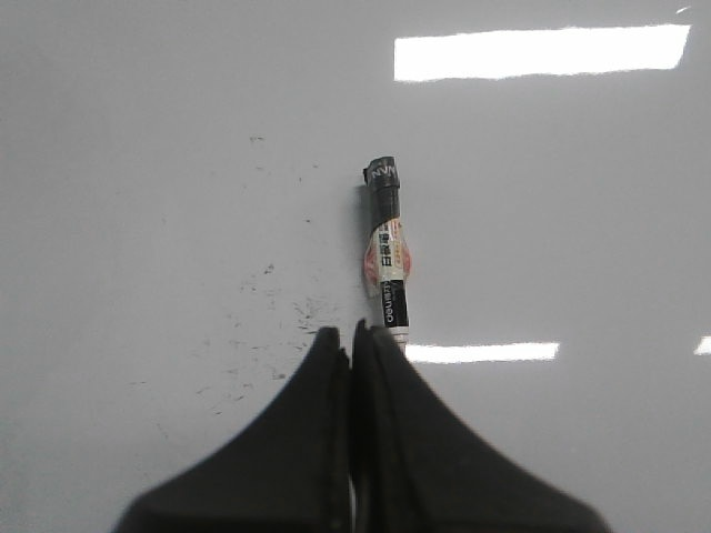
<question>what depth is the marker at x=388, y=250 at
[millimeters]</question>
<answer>Maybe 330 mm.</answer>
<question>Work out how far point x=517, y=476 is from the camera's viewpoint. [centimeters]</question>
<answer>I'd estimate 6.8 cm.</answer>
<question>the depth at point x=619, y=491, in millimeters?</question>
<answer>Close to 321 mm.</answer>
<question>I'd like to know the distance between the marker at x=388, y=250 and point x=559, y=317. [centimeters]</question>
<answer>Estimated: 11.9 cm.</answer>
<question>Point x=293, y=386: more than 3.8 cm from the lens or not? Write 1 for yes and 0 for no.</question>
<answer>1</answer>
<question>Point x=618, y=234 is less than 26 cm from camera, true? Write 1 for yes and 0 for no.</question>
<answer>0</answer>
